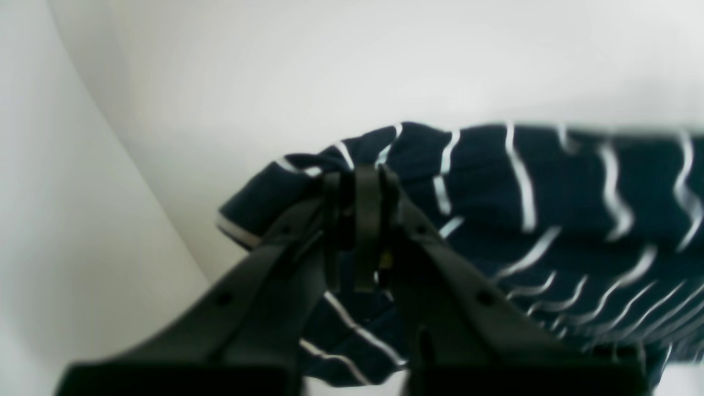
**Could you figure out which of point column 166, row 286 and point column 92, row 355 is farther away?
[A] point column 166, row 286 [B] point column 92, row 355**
[A] point column 166, row 286

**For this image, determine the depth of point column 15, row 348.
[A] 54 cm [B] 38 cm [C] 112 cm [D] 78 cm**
[B] 38 cm

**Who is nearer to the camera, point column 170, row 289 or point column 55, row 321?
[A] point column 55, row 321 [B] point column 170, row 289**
[A] point column 55, row 321

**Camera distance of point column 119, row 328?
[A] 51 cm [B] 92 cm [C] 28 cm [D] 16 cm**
[A] 51 cm

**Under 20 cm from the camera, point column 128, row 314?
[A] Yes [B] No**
[B] No

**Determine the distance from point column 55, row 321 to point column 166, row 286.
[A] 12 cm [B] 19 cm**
[B] 19 cm

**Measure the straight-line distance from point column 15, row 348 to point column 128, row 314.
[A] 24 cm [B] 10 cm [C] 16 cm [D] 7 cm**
[C] 16 cm

